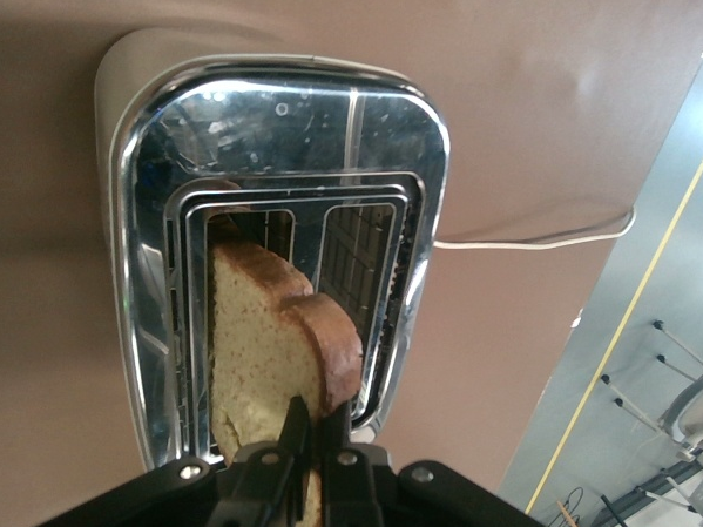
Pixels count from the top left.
depth at the spot at pixel (486, 384) (cm) = 71.0
measured depth of the spot at pixel (318, 24) (cm) = 33.7
proximity winner the spot at pixel (438, 38) vs the spot at pixel (159, 251) = spot at pixel (159, 251)
